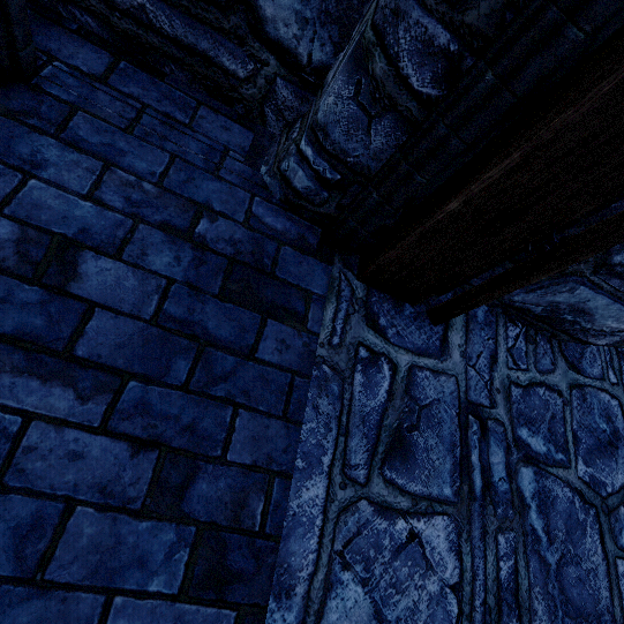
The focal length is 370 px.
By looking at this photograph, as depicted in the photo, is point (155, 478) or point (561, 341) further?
point (561, 341)

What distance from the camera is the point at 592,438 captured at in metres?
2.17

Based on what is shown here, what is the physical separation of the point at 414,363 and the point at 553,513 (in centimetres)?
101

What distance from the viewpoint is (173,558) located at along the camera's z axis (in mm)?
1084

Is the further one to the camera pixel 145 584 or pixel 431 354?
pixel 431 354

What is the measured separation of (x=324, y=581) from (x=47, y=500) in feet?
2.91

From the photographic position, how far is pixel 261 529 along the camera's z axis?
47.8 inches

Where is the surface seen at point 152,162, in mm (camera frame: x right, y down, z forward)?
(-662, -624, 1522)

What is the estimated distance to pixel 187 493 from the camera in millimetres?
1158

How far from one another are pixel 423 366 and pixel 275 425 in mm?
812

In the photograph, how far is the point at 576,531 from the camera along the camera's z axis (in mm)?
1846

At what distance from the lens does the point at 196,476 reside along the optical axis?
119 centimetres

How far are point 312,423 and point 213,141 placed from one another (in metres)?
1.34

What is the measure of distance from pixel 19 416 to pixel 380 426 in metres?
1.24

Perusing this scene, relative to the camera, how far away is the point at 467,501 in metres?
1.62

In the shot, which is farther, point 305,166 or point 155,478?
point 305,166

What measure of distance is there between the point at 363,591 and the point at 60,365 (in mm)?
1255

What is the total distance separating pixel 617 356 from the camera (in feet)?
8.66

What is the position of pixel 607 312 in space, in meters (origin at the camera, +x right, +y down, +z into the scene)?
(1.59, 0.00, 1.99)

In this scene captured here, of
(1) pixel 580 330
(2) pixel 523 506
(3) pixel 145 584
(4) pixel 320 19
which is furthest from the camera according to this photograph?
(1) pixel 580 330

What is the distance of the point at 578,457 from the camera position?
2054 millimetres

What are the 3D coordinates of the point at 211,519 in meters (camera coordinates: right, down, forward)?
(-0.32, 0.65, 1.16)

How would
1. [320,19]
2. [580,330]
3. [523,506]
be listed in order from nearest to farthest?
[320,19], [523,506], [580,330]
